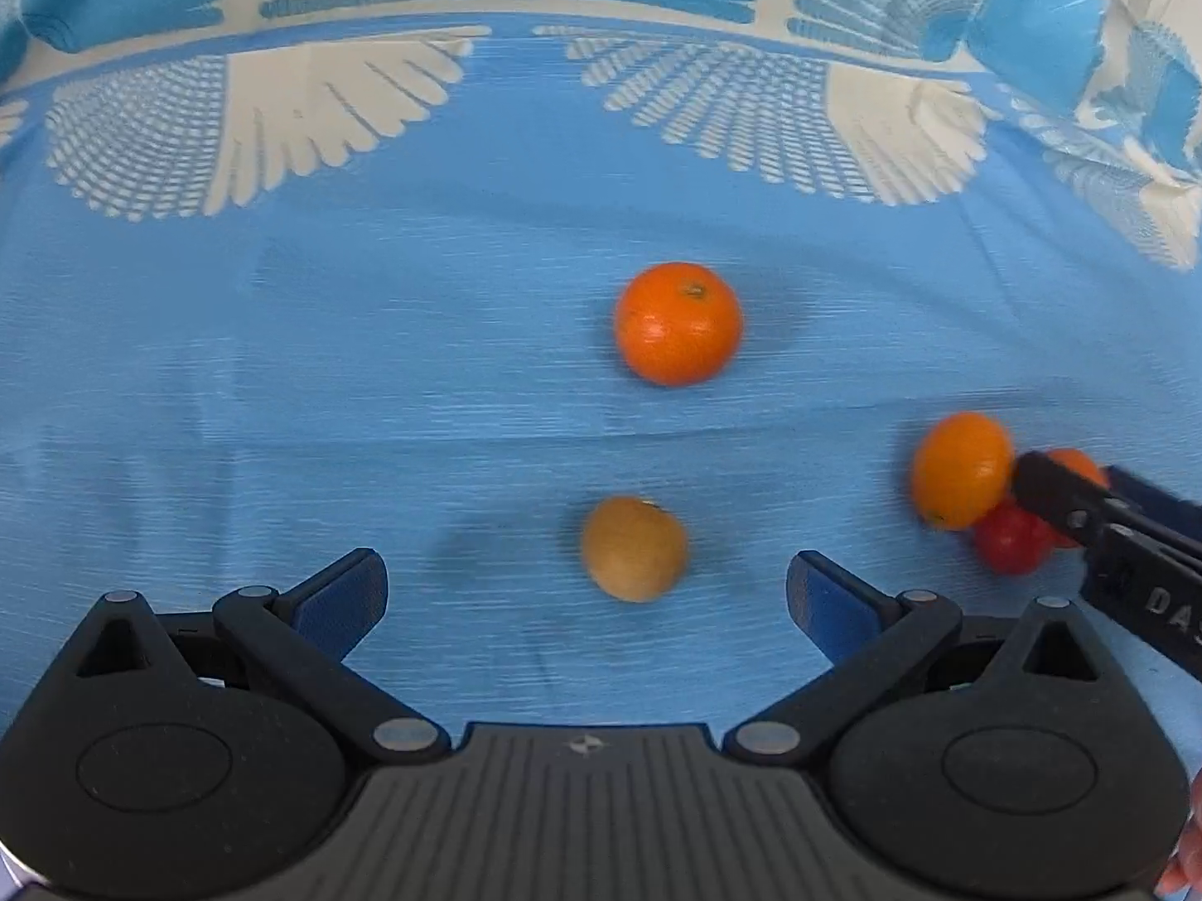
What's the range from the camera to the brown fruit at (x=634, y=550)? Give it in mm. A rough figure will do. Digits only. 147
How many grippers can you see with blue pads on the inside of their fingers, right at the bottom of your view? There is one gripper with blue-padded fingers at the bottom of my view.
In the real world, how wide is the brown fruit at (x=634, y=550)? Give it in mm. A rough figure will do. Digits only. 27
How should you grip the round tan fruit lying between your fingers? Gently, around its sides.
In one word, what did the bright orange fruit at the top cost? Unknown.
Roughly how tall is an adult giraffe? An adult giraffe is roughly 4.5 to 5.5 metres tall.
